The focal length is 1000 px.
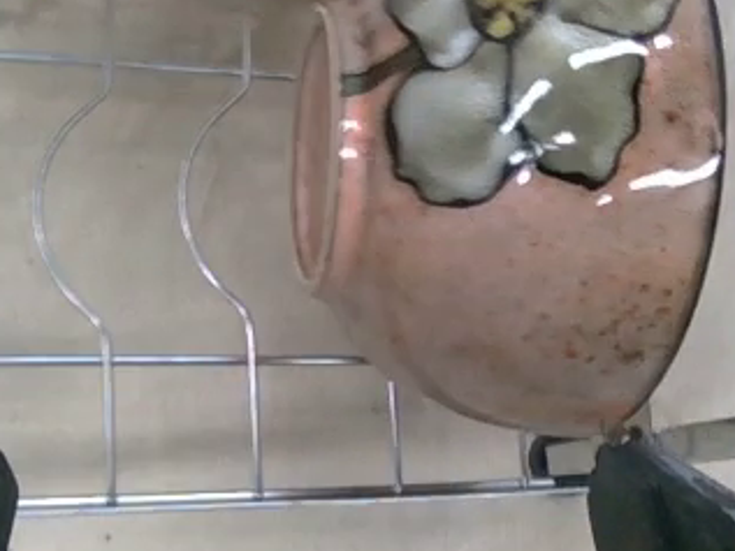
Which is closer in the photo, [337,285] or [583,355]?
[583,355]

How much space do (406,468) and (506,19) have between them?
176mm

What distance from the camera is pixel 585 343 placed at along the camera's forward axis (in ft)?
0.623

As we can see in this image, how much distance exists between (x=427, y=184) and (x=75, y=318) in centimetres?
15.5

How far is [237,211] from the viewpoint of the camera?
322 millimetres

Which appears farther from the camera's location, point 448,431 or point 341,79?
point 448,431

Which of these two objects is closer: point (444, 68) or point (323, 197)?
point (444, 68)

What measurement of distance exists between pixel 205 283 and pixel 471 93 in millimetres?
154

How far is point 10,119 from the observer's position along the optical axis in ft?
1.014

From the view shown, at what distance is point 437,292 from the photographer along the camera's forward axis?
19.3 cm

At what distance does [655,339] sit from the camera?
7.47 inches

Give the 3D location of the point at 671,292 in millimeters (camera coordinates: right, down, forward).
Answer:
(56, 3, 185)

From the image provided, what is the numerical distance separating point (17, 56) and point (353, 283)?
165 mm

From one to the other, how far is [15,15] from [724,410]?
27.6 centimetres

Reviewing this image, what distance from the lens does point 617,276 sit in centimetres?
18.2

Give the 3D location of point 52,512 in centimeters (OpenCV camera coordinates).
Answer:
(-9.1, 6.9, 28.6)

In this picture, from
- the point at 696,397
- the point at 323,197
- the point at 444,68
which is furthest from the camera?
the point at 696,397

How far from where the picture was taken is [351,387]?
0.321 m

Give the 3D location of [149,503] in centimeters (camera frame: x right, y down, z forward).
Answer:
(-6.5, 6.8, 29.4)

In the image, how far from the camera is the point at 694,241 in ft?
0.595

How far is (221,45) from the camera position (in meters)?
0.332

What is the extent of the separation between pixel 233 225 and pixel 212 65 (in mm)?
54

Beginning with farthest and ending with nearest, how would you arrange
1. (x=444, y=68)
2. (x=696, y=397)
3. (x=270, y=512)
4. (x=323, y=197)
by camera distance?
(x=696, y=397)
(x=270, y=512)
(x=323, y=197)
(x=444, y=68)
